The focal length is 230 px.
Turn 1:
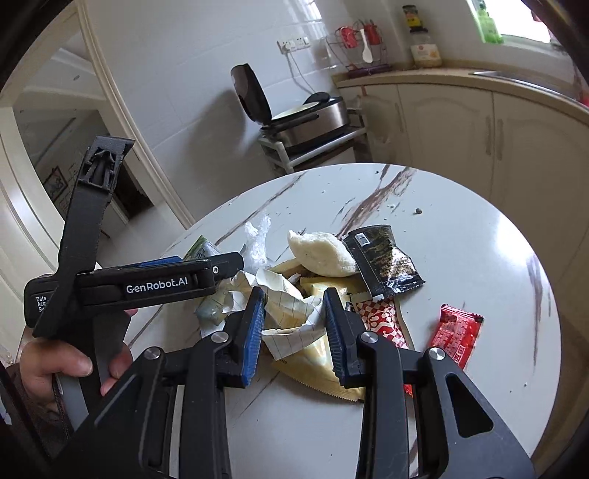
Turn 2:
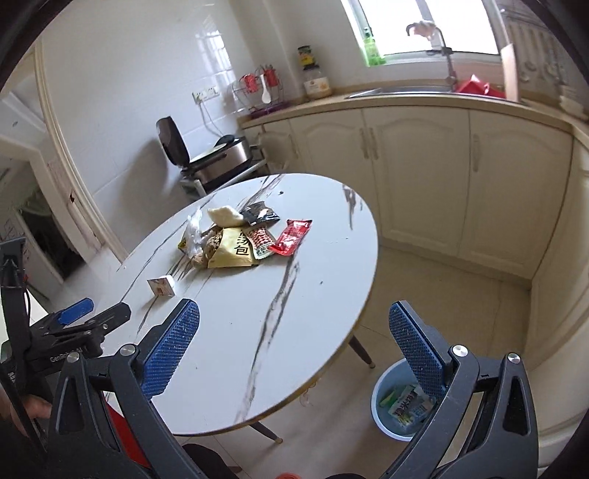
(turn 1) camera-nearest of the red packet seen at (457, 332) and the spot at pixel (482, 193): red packet seen at (457, 332)
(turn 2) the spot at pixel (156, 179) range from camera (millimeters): 1046
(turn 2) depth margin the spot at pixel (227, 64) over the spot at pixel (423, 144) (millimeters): 429
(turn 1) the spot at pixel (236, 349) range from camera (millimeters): 72
